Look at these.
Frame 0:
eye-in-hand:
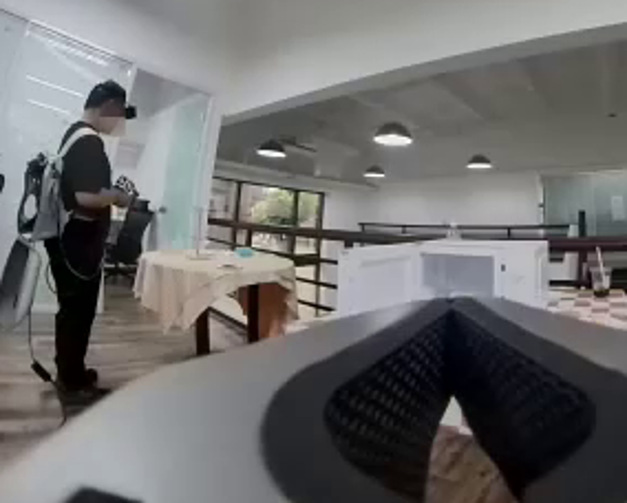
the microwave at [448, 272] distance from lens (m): 1.3
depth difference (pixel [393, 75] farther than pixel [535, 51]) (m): 0.7
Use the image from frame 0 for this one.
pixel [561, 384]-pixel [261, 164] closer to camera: pixel [561, 384]
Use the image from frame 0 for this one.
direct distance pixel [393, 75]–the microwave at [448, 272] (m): 1.5
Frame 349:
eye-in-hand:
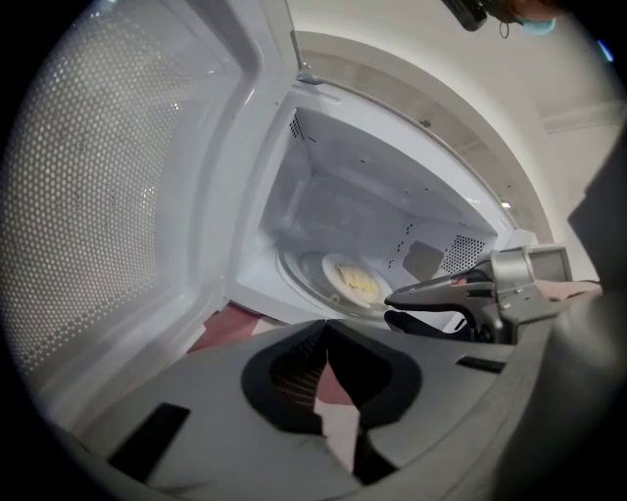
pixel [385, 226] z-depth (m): 0.4
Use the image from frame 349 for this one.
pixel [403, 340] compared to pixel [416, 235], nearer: pixel [403, 340]
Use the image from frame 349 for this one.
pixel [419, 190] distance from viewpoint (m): 0.2
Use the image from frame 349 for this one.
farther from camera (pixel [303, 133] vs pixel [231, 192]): pixel [303, 133]
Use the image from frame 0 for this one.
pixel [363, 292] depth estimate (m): 1.0
